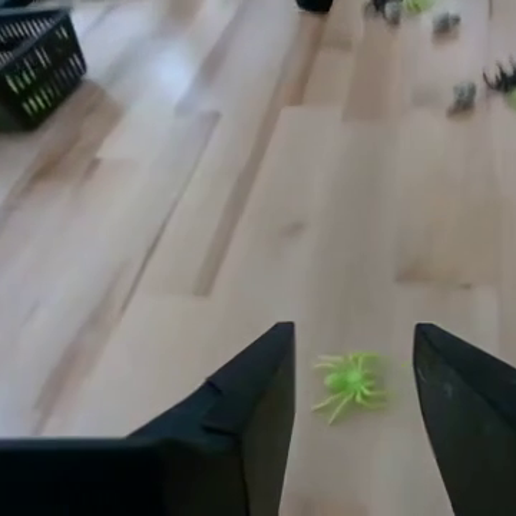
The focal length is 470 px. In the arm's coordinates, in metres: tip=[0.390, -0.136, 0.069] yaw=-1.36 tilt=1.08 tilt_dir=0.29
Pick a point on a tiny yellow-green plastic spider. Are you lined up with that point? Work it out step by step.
Tiny yellow-green plastic spider: at (347, 383)
Going straight down, the gripper lands at: (374, 451)
Offset right in the picture ≈ -0.007 m
Offset up in the picture ≈ 0.027 m
Picture right, in the arm's axes = (cos(yaw), sin(yaw)) = (cos(-1.36), sin(-1.36)) = (0.209, -0.978)
Picture up, in the arm's axes = (-sin(yaw), cos(yaw)) = (0.978, 0.209)
Move = offset right × picture right + offset up × picture up = -0.007 × (0.209, -0.978) + 0.027 × (0.978, 0.209) = (0.025, 0.012) m
Goal = tip + move = (0.390, -0.136) + (0.025, 0.012) = (0.415, -0.124) m
Distance to move = √(0.025² + 0.012²) = 0.028 m
Lined up (within 0.02 m)? 0.028 ≥ 0.02, so no
